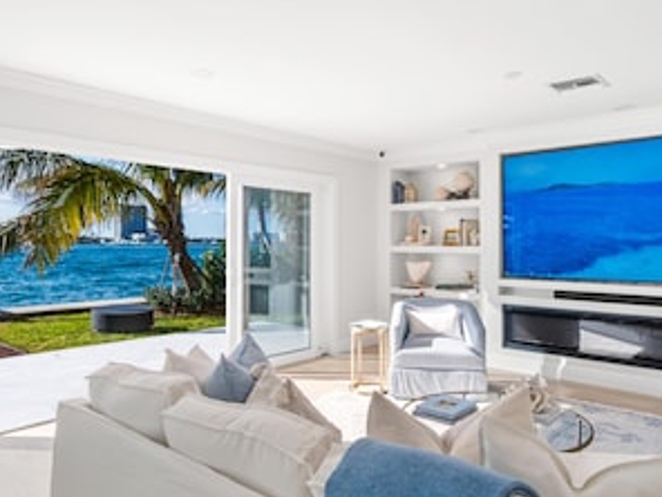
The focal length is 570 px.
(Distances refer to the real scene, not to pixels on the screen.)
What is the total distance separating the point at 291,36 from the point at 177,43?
64 centimetres

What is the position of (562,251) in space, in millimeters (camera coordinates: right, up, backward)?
(2129, -20, -5122)

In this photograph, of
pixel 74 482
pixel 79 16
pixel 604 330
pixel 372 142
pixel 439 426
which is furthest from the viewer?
pixel 372 142

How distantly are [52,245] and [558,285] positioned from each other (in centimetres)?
608

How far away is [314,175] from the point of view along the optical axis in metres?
5.87

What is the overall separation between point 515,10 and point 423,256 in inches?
167

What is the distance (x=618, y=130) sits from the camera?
15.5 feet

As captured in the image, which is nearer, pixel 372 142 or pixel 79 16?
pixel 79 16

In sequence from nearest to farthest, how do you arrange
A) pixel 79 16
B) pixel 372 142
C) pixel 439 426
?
pixel 79 16 < pixel 439 426 < pixel 372 142

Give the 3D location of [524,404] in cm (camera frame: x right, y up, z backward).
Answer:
(48, -38, -141)

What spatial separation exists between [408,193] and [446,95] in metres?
2.44

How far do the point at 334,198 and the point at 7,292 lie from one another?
7807 mm

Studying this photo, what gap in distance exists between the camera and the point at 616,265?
481 cm

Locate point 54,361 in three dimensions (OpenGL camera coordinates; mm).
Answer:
(-2892, -1174, -6172)

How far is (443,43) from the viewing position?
3.09 metres

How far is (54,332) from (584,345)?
754cm

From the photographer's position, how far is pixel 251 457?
147 cm

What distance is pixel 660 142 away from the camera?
178 inches

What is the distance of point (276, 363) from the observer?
5615 millimetres

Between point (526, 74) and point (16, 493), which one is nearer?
point (16, 493)

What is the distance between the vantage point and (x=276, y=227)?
572 centimetres

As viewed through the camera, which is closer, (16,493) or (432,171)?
(16,493)

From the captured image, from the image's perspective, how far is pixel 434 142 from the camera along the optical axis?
19.6ft
